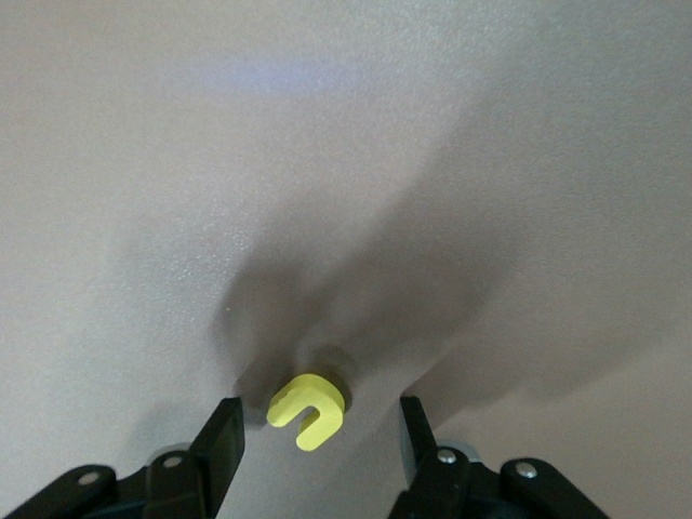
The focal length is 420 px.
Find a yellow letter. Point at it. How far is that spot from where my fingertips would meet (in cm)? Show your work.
Where the fingertips would meet: at (320, 413), depth ≈ 16.4 cm
Yellow letter: at (306, 409), depth ≈ 15.7 cm
Ahead = object depth - fingertip depth = 15.7 - 16.4 = -0.7 cm
Right of the fingertips ≈ -0.5 cm
Down from the fingertips ≈ -0.4 cm
Straight-line distance = √(ahead² + right² + down²) = √((-0.7)² + (-0.5)² + (-0.4)²) = 0.9 cm
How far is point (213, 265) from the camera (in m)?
0.142
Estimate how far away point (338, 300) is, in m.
0.143
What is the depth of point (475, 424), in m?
0.155
